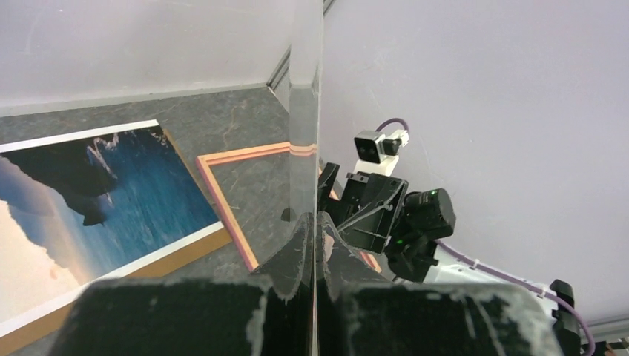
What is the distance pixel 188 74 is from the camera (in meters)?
0.80

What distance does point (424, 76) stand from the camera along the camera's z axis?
30.56 inches

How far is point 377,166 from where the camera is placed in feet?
1.51

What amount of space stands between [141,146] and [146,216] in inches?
6.40

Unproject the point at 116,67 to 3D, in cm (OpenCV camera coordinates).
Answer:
(-42.4, -23.1, 66.0)

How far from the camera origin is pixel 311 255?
96mm

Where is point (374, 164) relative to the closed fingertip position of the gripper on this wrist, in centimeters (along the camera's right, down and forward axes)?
(8.0, -4.0, 31.4)

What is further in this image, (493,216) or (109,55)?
(493,216)

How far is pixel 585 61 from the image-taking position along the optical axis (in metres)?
0.59

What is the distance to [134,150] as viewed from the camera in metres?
0.66

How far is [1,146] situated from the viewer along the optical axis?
0.54m

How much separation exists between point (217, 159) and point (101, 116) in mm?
250

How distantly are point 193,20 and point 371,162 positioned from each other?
51.3 cm

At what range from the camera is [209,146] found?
0.78m

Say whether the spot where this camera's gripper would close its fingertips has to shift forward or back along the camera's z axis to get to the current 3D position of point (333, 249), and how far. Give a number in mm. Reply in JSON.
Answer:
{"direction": "back", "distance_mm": 52}

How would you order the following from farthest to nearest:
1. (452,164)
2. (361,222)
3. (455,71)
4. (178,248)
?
(452,164) → (455,71) → (178,248) → (361,222)

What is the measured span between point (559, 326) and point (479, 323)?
0.54 m

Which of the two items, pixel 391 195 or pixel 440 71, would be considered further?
pixel 440 71

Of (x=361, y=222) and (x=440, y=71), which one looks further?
(x=440, y=71)

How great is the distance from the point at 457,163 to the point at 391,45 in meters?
0.34

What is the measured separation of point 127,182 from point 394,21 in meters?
0.70

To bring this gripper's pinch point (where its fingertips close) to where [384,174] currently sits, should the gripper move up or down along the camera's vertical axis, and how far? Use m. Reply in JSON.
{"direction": "up", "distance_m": 0.025}

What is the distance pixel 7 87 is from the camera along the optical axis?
0.56 metres

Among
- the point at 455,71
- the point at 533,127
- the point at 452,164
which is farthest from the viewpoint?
the point at 452,164

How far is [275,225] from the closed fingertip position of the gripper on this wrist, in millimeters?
633

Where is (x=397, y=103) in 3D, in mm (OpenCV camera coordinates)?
(204, -198, 839)

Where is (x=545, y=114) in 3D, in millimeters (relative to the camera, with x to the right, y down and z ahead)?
(463, -132, 651)
